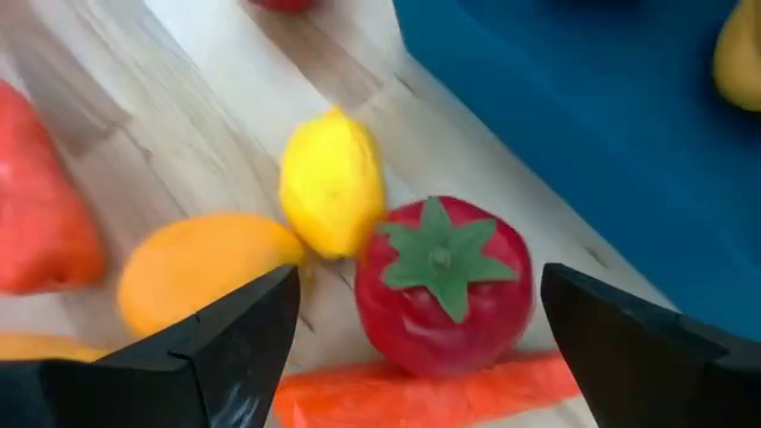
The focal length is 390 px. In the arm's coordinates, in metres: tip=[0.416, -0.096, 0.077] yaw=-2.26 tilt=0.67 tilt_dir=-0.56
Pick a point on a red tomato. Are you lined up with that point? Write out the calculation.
Red tomato: at (442, 283)
Where the gripper would land, going straight down: (424, 289)
Offset right in the picture ≈ 0.006 m
Offset up in the picture ≈ 0.001 m
Picture right, in the arm's axes = (cos(yaw), sin(yaw)) = (cos(-2.26), sin(-2.26)) = (-0.636, -0.772)
Picture up, in the arm's axes = (-sin(yaw), cos(yaw)) = (0.772, -0.636)
Move = offset right · picture right + offset up · picture up = 0.006 · (-0.636, -0.772) + 0.001 · (0.772, -0.636) = (-0.003, -0.005) m
New position = tip + move = (0.416, -0.096) + (-0.003, -0.005) = (0.413, -0.101) m
Length of the move = √((-0.003)² + (-0.005)²) = 0.006 m
Lined up (within 0.02 m)? 0.006 < 0.02, so yes
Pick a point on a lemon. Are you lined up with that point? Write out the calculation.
Lemon: at (331, 180)
Where the gripper would land, going straight down: (424, 289)
Offset right in the picture ≈ -0.037 m
Offset up in the picture ≈ 0.046 m
Picture right, in the arm's axes = (cos(yaw), sin(yaw)) = (cos(-2.26), sin(-2.26)) = (-0.636, -0.772)
Picture up, in the arm's axes = (-sin(yaw), cos(yaw)) = (0.772, -0.636)
Move = offset right · picture right + offset up · picture up = -0.037 · (-0.636, -0.772) + 0.046 · (0.772, -0.636) = (0.059, -0.001) m
New position = tip + move = (0.416, -0.096) + (0.059, -0.001) = (0.475, -0.097) m
Length of the move = √(0.059² + (-0.001)²) = 0.059 m
Lined up (within 0.02 m)? 0.059 ≥ 0.02, so no
